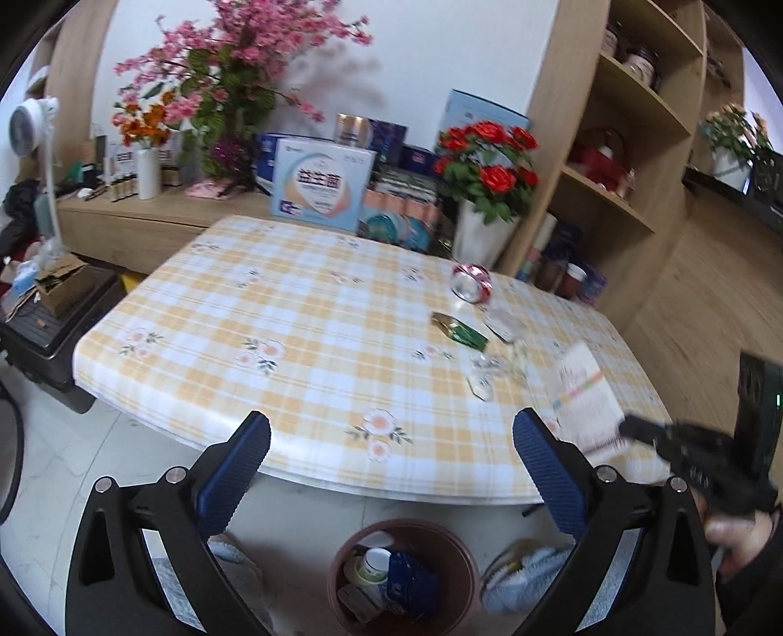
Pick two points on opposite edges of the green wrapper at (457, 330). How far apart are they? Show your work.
Physical span ≈ 11.2 cm
Edge pixels: (431, 315), (485, 348)
Span in pixels = √((485 − 431)² + (348 − 315)²) = 63 px
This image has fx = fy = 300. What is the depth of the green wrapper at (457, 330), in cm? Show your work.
Distance = focal length × physical span ÷ span in pixels = 300 × 11.2 ÷ 63 = 53.3 cm
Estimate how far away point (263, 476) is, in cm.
67.2
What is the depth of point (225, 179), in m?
0.88
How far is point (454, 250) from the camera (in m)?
0.84
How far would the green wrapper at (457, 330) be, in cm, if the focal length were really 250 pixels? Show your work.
Distance = focal length × physical span ÷ span in pixels = 250 × 11.2 ÷ 63 = 44.4 cm
